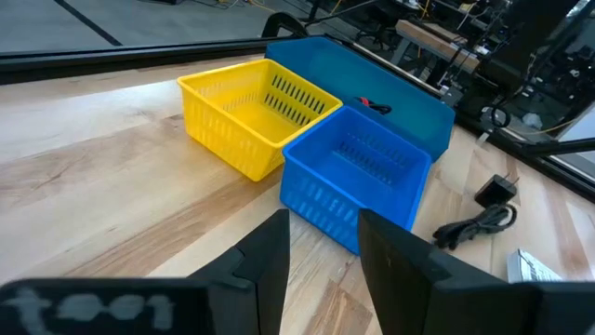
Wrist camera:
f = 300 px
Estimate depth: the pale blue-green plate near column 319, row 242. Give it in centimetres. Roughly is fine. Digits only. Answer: No pale blue-green plate in view
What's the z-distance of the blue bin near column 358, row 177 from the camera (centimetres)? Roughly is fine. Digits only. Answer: 35
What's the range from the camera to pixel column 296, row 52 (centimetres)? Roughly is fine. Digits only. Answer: 45
